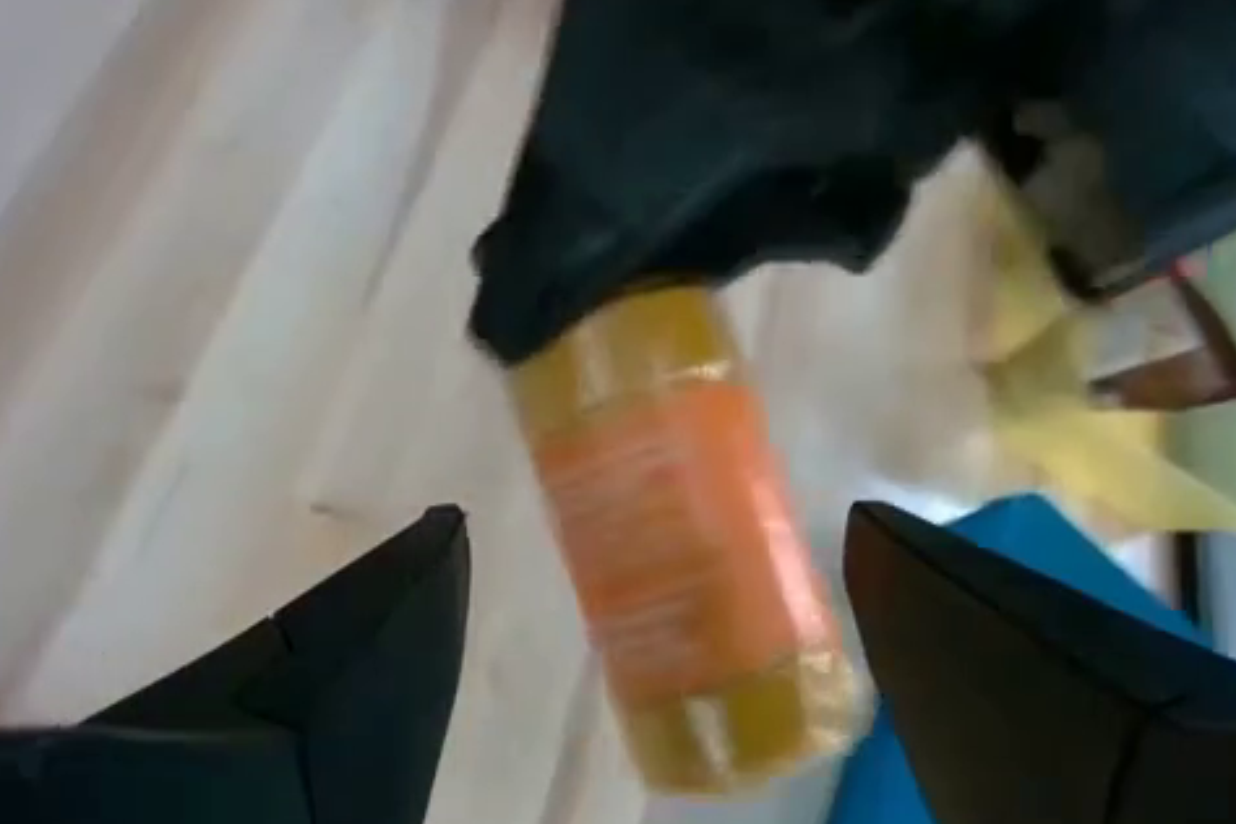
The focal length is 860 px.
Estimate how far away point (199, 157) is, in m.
0.318
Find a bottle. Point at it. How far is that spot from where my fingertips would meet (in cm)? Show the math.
Where the fingertips would meet: pixel (681, 553), depth ≈ 10.9 cm
Bottle: pixel (739, 689), depth ≈ 14.9 cm
Forward = object depth - fingertip depth = 14.9 - 10.9 = 4.0 cm
Right of the fingertips ≈ 1.4 cm
Down from the fingertips ≈ 3.1 cm
Distance = √(forward² + right² + down²) = √(4.0² + 1.4² + 3.1²) = 5.3 cm
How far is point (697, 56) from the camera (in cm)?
13.4
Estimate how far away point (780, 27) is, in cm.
12.6
